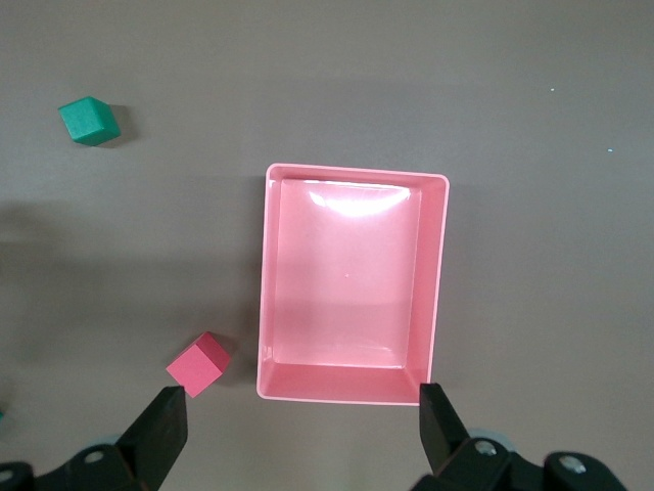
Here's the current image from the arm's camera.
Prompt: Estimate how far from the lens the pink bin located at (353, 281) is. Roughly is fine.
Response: 63 cm.

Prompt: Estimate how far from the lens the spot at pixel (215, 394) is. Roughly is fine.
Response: 64 cm.

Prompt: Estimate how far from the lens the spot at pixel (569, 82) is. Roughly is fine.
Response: 60 cm.

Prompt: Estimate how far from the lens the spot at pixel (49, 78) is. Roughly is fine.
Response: 58 cm.

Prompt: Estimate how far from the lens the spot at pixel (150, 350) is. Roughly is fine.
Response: 63 cm.

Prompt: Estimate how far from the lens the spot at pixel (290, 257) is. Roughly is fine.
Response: 62 cm.

